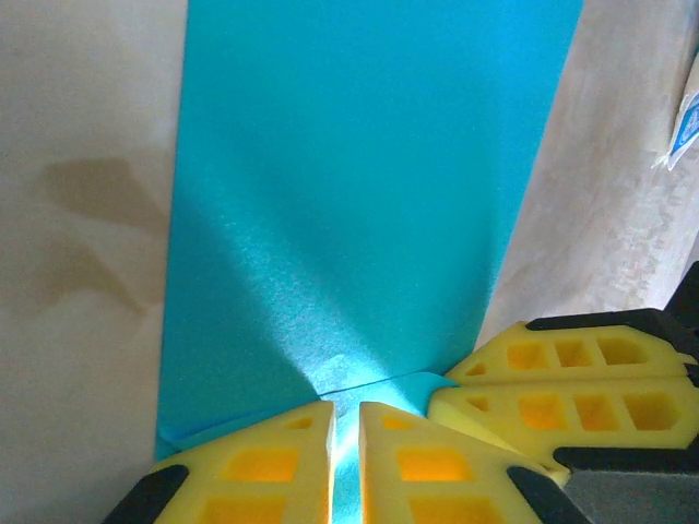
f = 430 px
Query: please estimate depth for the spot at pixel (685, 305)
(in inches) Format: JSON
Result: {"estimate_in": 5.3}
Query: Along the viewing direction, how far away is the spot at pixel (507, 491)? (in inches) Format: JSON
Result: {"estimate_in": 2.3}
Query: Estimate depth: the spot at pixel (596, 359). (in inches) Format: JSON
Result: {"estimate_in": 4.5}
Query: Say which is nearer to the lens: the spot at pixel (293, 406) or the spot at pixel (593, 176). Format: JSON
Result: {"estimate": "spot at pixel (293, 406)"}
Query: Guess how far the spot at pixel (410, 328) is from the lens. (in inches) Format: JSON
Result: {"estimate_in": 4.2}
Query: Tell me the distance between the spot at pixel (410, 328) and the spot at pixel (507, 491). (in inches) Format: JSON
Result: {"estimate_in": 2.0}
